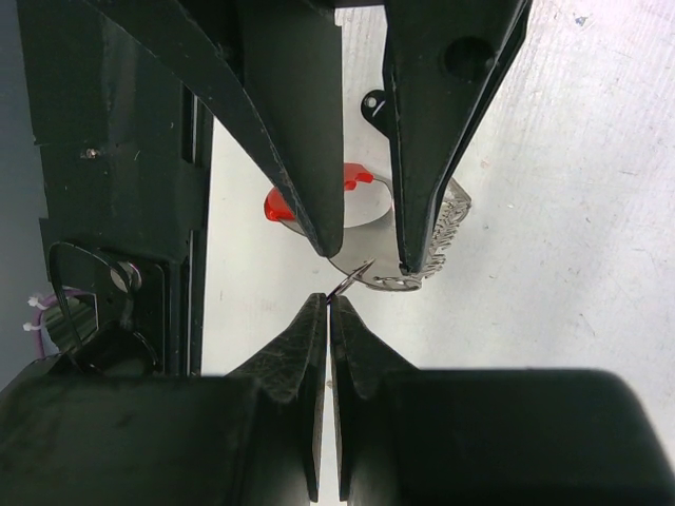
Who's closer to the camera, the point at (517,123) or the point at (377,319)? the point at (517,123)
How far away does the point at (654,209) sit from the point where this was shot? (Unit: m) 0.26 m
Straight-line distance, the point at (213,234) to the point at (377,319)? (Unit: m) 0.15 m
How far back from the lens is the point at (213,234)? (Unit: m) 0.34 m
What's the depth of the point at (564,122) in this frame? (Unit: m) 0.26 m
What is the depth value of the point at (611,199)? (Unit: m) 0.27 m
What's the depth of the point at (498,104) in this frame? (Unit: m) 0.26 m
